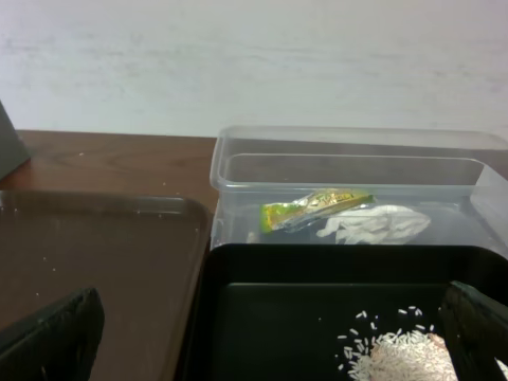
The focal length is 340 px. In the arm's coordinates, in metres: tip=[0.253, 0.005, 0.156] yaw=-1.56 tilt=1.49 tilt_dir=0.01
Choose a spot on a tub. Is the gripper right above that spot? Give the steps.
Tub: pixel (384, 159)
Spot straight below the gripper: below the image
Gap right in the image ≈ 0.140 m
Gap up in the image ≈ 0.303 m
Image right, in the arm's axes = (cos(yaw), sin(yaw)) = (cos(-1.56), sin(-1.56)) = (0.011, -1.000)
Image up, in the arm's axes = (-sin(yaw), cos(yaw)) = (1.000, 0.011)
Move = gap right * image right + gap up * image up = 0.140 * (0.011, -1.000) + 0.303 * (1.000, 0.011) = (0.305, -0.137) m
New position = tip + move = (0.253, 0.005) + (0.305, -0.137) = (0.558, -0.132) m
Length of the move = sqrt(0.305^2 + (-0.137)^2) = 0.334 m
Lined up (within 0.02 m)? 0.334 >= 0.02, so no
